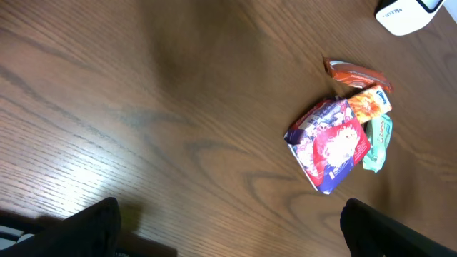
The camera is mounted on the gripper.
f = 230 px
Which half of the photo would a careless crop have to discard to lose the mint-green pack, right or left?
right
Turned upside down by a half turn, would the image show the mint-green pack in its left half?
yes
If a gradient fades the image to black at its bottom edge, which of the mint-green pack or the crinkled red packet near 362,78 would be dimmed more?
the mint-green pack
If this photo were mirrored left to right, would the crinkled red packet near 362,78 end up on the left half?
yes
